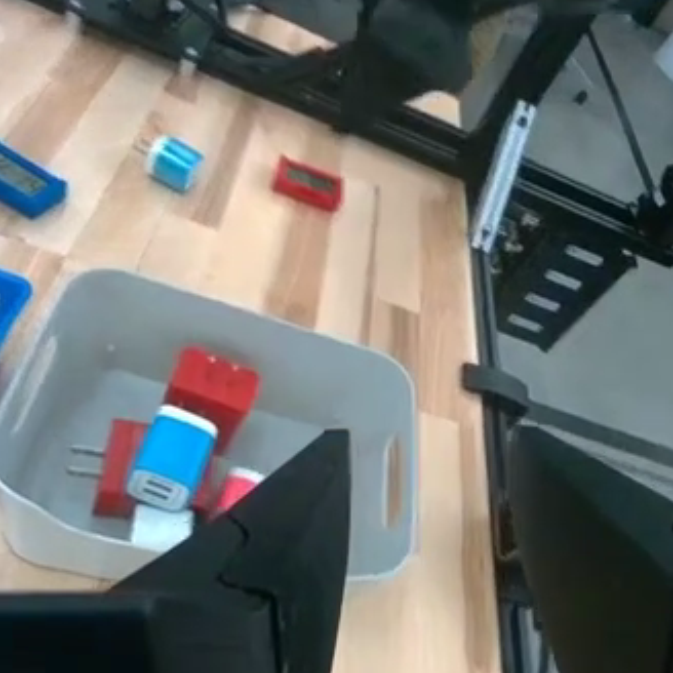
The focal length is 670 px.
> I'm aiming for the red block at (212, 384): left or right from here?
left
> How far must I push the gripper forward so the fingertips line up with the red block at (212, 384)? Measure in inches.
9
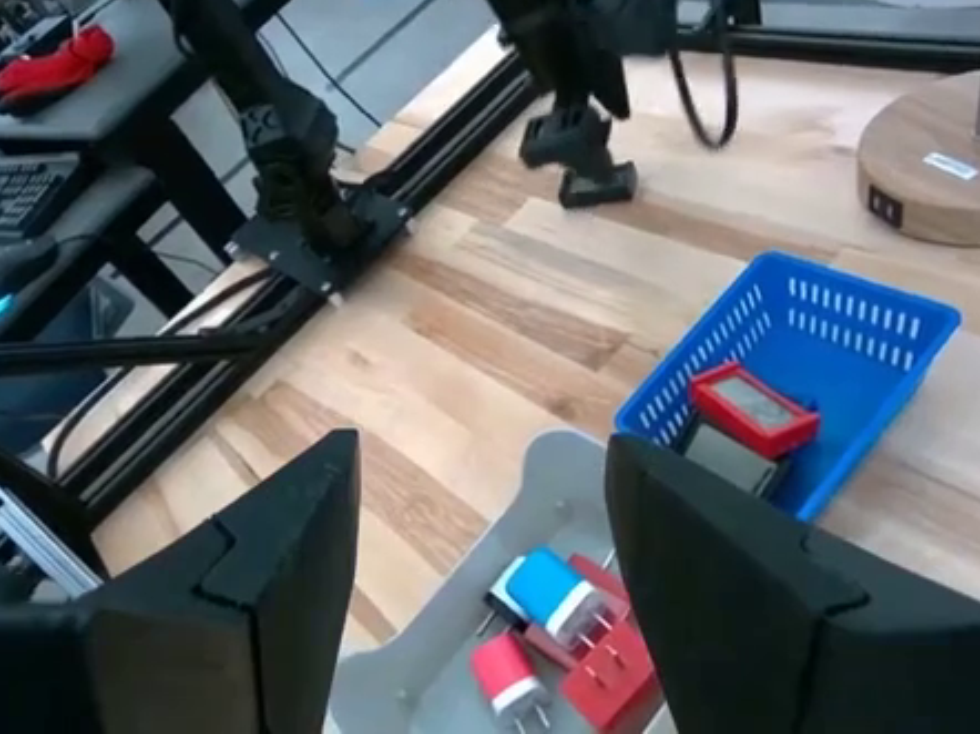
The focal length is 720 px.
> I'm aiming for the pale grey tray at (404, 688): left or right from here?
left
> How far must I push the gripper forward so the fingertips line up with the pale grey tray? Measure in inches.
8
